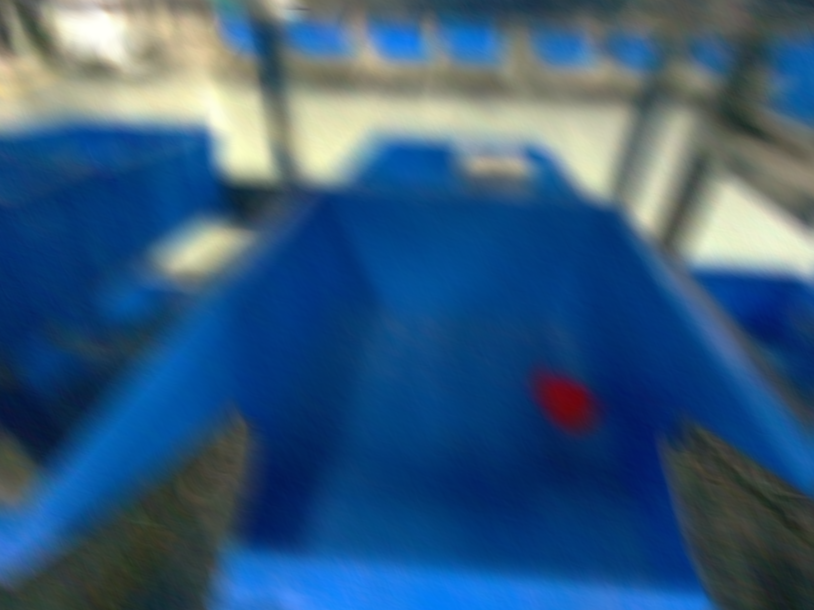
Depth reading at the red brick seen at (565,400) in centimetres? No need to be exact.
49 centimeters
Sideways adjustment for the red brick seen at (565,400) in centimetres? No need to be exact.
right: 13 centimeters
